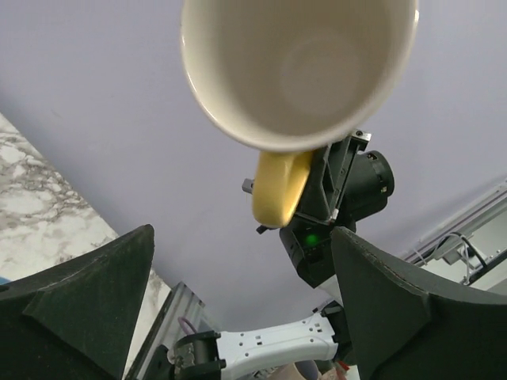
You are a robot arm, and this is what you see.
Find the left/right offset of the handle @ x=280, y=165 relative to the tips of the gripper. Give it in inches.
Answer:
0.6 inches to the right.
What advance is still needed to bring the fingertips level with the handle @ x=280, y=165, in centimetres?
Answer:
0.6 centimetres.
